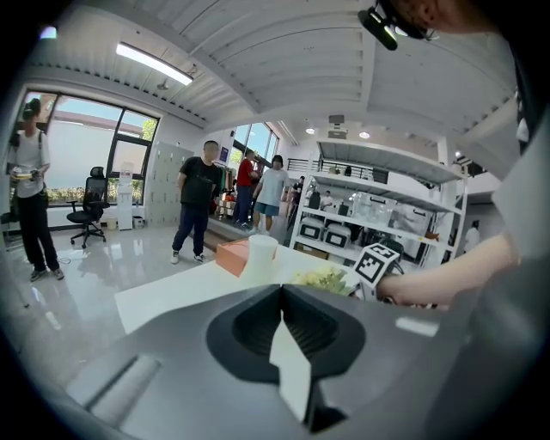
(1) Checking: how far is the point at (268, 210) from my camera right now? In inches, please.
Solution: Looks like 93.5 inches.
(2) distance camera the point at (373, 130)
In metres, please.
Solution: It's roughly 4.649 metres from the lens.
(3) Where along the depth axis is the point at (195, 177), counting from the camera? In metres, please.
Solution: 1.355 metres from the camera.
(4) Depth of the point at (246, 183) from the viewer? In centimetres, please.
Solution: About 278.7 centimetres.
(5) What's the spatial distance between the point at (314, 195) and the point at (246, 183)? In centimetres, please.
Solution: Just about 179.4 centimetres.
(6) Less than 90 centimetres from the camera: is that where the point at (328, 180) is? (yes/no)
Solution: no
